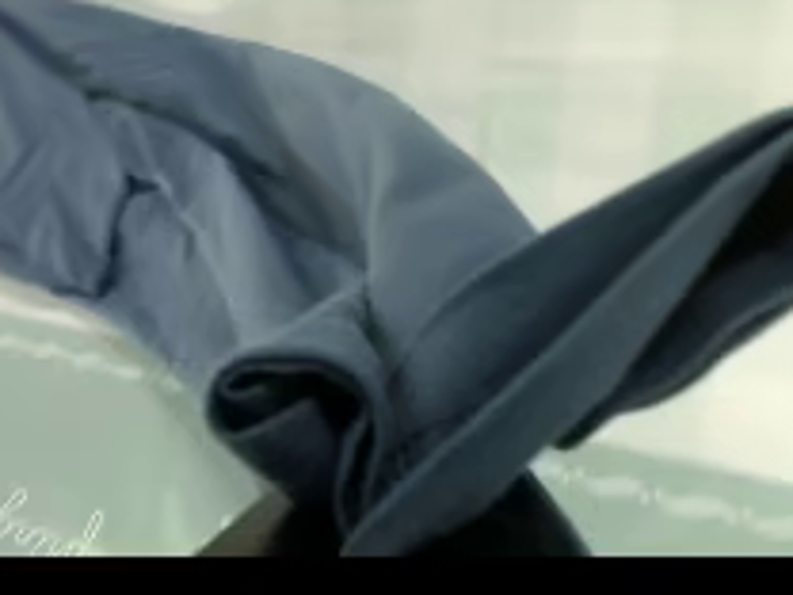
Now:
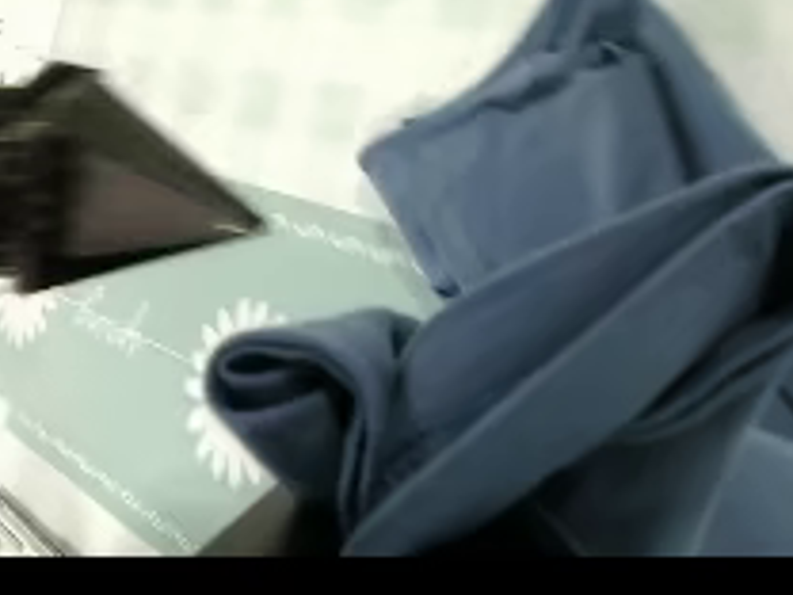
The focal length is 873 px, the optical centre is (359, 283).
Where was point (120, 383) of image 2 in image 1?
out of view
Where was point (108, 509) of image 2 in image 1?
out of view
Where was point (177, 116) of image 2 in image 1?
out of view
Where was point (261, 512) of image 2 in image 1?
on the gripper
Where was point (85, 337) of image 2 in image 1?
out of view
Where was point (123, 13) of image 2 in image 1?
out of view
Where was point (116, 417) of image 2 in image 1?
out of view
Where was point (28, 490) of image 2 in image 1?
out of view
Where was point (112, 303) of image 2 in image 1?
out of view
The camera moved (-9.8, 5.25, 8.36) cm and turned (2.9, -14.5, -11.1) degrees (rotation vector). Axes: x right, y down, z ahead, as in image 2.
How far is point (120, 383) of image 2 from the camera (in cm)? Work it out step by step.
Same point in image 1: out of view, so can't triangulate
Estimated depth ≈ 69.0 cm
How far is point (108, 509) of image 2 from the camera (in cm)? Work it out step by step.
Same point in image 1: out of view, so can't triangulate
Estimated depth ≈ 67.8 cm
